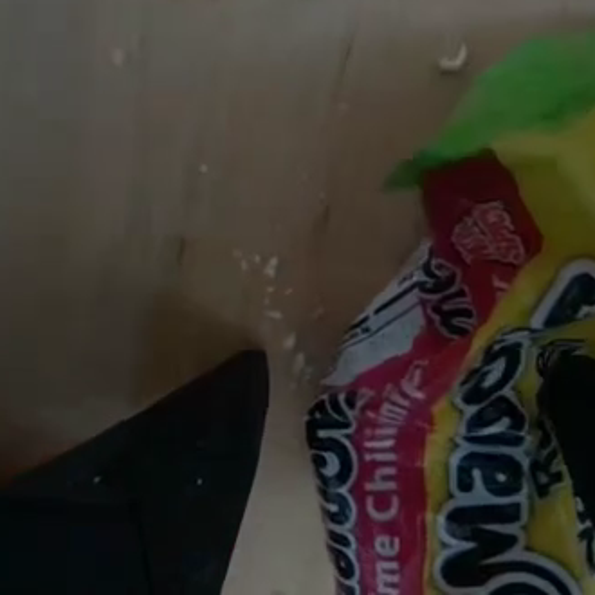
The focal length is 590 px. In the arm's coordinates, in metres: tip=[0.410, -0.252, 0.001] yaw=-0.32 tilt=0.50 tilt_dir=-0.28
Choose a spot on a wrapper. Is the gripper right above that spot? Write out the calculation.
Wrapper: at (592, 307)
Going straight down, the gripper lands at: (413, 377)
Error right in the picture: about 0.012 m
Error up in the picture: about 0.021 m
Picture right, in the arm's axes = (cos(yaw), sin(yaw)) = (cos(-0.32), sin(-0.32)) = (0.949, -0.315)
Picture up, in the arm's axes = (-sin(yaw), cos(yaw)) = (0.315, 0.949)
Move = error right * picture right + error up * picture up = 0.012 * (0.949, -0.315) + 0.021 * (0.315, 0.949) = (0.018, 0.016) m
Target = tip + move = (0.410, -0.252) + (0.018, 0.016) = (0.428, -0.236) m
Distance to move = sqrt(0.018^2 + 0.016^2) = 0.024 m
Lined up (within 0.02 m)? 0.024 >= 0.02, so no
